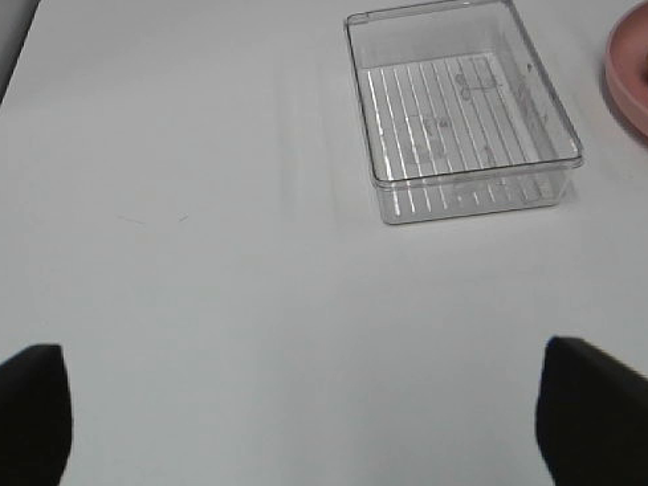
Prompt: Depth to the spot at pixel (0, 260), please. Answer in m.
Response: 0.460 meters.

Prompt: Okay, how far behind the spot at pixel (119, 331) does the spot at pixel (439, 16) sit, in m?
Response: 0.112 meters.

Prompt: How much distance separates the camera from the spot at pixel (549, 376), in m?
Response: 0.119 meters.

